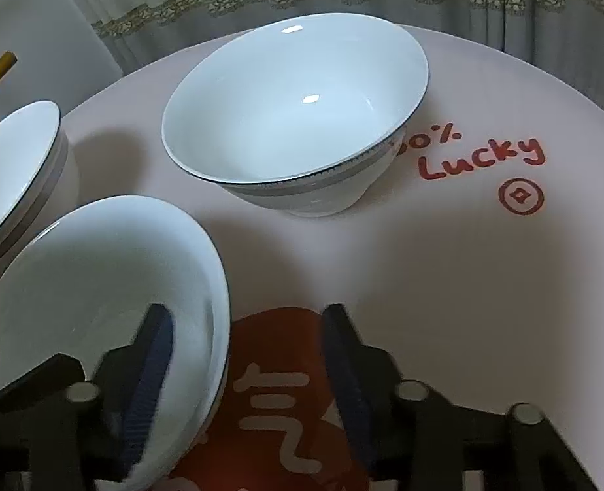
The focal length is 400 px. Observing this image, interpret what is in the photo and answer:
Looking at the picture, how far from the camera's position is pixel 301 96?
0.655 feet

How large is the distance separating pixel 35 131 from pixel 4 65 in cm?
108.1

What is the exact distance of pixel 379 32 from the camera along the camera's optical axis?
0.545 ft

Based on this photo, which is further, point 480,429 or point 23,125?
point 23,125

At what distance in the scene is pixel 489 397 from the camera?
0.132 meters

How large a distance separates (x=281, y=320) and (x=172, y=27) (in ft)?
4.632

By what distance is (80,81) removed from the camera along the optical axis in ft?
4.846

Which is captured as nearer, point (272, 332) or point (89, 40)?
point (272, 332)

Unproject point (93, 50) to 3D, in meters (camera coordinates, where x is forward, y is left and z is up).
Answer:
(1.481, 0.919, 0.875)

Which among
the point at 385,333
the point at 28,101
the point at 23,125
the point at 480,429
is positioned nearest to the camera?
the point at 480,429

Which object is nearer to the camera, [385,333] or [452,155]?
[385,333]

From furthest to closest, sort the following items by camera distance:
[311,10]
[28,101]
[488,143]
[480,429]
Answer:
1. [28,101]
2. [311,10]
3. [488,143]
4. [480,429]

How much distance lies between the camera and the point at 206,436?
15.1cm

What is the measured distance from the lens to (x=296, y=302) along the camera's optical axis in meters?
0.174

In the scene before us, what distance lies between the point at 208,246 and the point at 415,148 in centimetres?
12.6

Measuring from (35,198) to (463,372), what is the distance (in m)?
0.209

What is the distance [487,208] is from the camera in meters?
0.171

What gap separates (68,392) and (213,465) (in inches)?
3.53

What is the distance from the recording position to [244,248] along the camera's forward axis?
0.196 m

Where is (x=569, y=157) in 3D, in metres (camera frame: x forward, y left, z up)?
(0.171, -0.140, 0.041)

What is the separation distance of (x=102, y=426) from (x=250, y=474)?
0.289 ft

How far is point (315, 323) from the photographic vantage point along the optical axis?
6.56 inches

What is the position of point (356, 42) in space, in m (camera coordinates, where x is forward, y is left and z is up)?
(0.175, -0.029, 0.096)
